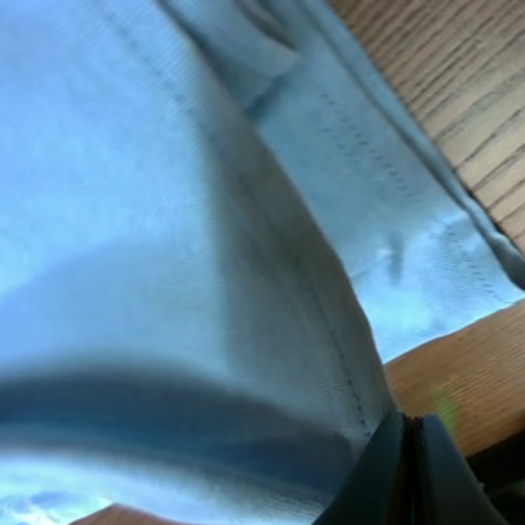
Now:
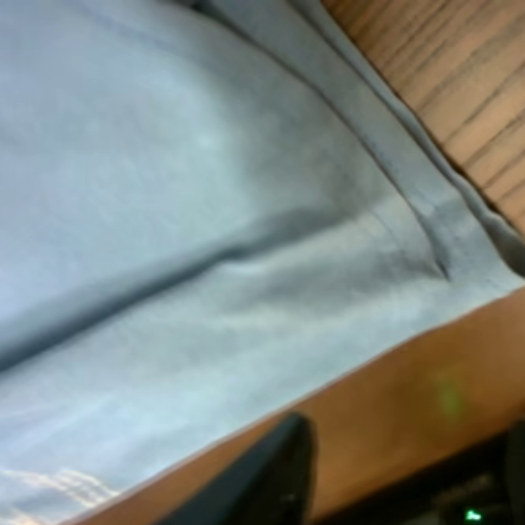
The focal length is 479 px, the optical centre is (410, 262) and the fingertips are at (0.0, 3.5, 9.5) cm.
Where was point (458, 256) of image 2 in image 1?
[464, 269]
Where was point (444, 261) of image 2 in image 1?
[452, 273]
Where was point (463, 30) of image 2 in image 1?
[466, 85]
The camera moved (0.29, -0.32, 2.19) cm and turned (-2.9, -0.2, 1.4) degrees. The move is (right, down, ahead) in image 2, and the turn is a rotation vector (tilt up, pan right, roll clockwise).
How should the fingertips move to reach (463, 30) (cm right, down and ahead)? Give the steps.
Same point in image 1: (466, 85)
Lens distortion: small
With the camera's turn undone = (466, 85) rotated by (2.9, 0.2, -1.4) degrees = (464, 55)
Parallax in y = 55 - 30 = 25 px
Pixels from centre = 55 - 262 = -207 px
Depth = (focal length * move down - pixels from centre * move ahead) / parallax = (479 * (-0.32) - (-207) * 2.19) / 25 = (-153.28 - (-453.33)) / 25 = 300.05 / 25 = 12.0 cm
Right of the camera = (x - centre x) * depth / focal length = (463 - 410) * 12.0 / 479 = 1.3 cm
Down from the camera = (y - centre y) * depth / focal length = (30 - 262) * 12.0 / 479 = -5.8 cm
Offset = (right, down, depth) - fingertips = (1.3, -5.8, 12.0) - (0.0, 3.5, 9.5) = (1.3, -9.3, 2.5) cm
Would the fingertips close on that exact spot? no
